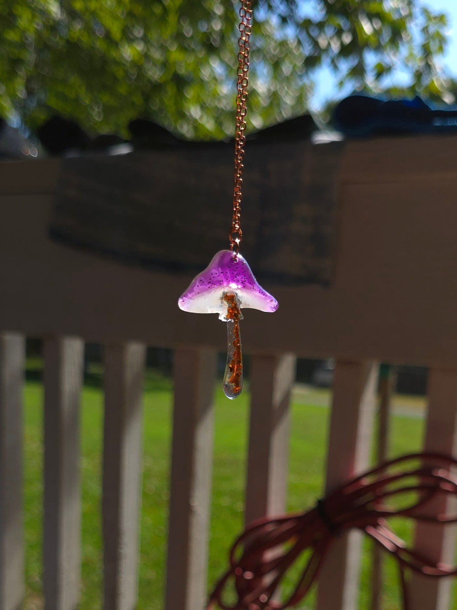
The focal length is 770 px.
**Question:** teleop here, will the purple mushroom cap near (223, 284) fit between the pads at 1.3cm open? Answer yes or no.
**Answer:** no

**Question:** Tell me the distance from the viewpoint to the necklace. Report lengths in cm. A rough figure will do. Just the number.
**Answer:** 22

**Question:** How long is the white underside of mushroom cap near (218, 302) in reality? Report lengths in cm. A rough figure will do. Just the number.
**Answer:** 3

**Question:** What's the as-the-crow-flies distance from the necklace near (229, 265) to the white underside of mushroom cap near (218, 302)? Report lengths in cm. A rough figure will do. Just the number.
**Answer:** 1

